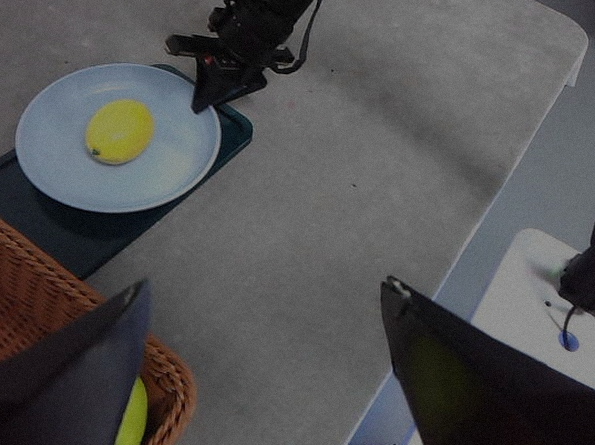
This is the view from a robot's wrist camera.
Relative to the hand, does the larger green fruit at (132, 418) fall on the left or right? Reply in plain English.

To line up with the larger green fruit at (132, 418), the gripper must shift left.

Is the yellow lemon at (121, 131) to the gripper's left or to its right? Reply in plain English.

With respect to the fingers, the yellow lemon at (121, 131) is located on the left.

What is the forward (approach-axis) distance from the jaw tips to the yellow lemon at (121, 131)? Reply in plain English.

Along the gripper's pointing direction, the yellow lemon at (121, 131) lies ahead of the fingertips by 0.368 meters.

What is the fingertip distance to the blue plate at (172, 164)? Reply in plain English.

The gap between the jaw tips and the blue plate at (172, 164) is about 0.409 meters.

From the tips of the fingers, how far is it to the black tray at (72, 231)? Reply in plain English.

The gap between the jaw tips and the black tray at (72, 231) is about 0.383 meters.

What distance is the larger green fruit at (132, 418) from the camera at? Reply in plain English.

In this image, the depth of the larger green fruit at (132, 418) is roughly 0.058 meters.

